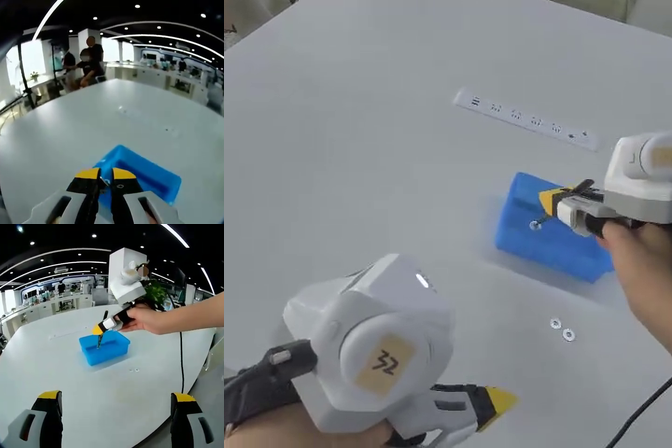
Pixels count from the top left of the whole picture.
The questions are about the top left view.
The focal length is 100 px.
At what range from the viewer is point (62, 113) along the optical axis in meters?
0.45

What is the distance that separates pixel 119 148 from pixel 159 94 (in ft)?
1.96

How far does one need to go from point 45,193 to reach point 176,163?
352mm

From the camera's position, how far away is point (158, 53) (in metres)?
4.14

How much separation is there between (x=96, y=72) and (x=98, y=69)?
0.08m

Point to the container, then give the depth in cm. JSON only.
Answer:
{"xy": [141, 174], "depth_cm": 19.1}

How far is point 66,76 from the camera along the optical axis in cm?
183.6

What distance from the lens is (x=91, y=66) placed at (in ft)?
5.88

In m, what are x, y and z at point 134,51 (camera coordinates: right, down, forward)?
(1.305, -3.485, 4.779)

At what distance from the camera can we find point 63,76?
176.1cm

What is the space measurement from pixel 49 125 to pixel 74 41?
13.061 feet

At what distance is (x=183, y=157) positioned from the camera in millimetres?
223

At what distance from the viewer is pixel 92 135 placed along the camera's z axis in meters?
0.32

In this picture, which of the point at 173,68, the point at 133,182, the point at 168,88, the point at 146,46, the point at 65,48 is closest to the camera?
the point at 133,182

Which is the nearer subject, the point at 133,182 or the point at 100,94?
the point at 133,182

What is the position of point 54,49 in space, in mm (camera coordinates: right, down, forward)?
(-922, -1083, 1206)

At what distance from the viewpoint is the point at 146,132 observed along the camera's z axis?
328mm

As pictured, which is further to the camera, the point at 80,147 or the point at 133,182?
the point at 80,147
